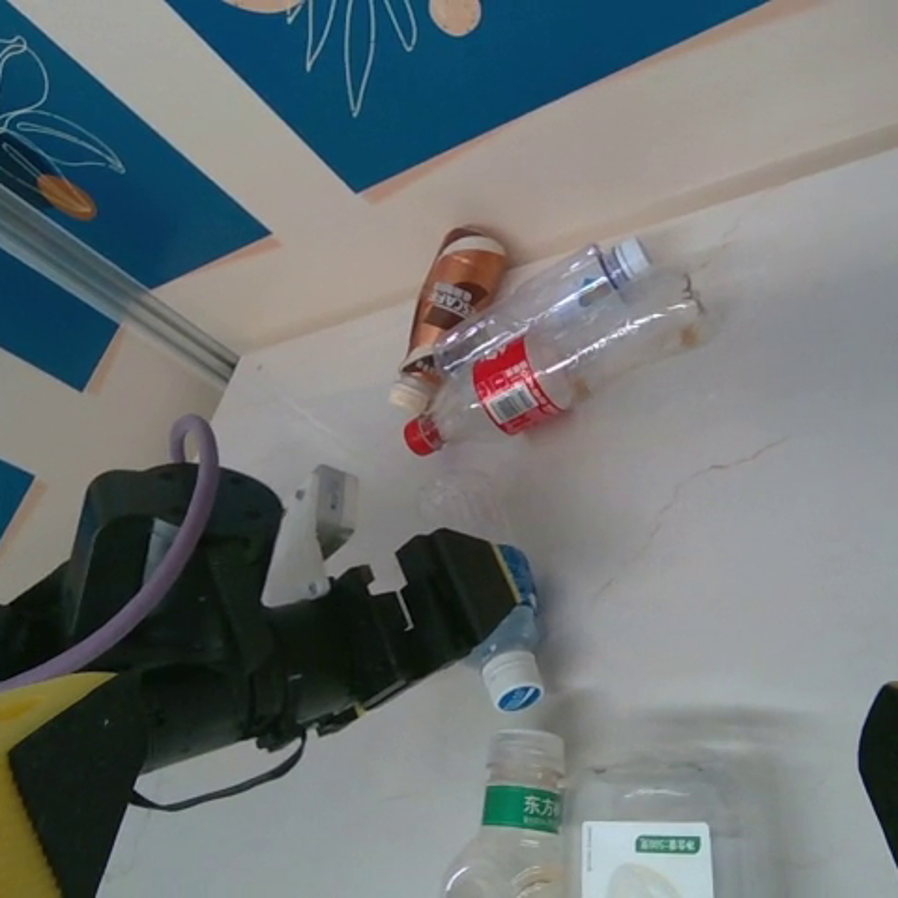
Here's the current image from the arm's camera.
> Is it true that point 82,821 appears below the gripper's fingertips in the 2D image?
Yes.
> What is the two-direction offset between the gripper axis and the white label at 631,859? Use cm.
5.7 centimeters to the right and 22.4 centimeters down.
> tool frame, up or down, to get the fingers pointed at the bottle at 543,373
Down.
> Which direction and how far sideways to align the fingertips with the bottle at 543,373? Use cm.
3.0 centimeters to the right.
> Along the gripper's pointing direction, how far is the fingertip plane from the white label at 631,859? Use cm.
About 13.1 centimeters.
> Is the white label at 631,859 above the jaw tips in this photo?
No.
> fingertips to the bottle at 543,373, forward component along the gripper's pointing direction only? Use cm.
About 40.4 centimeters.
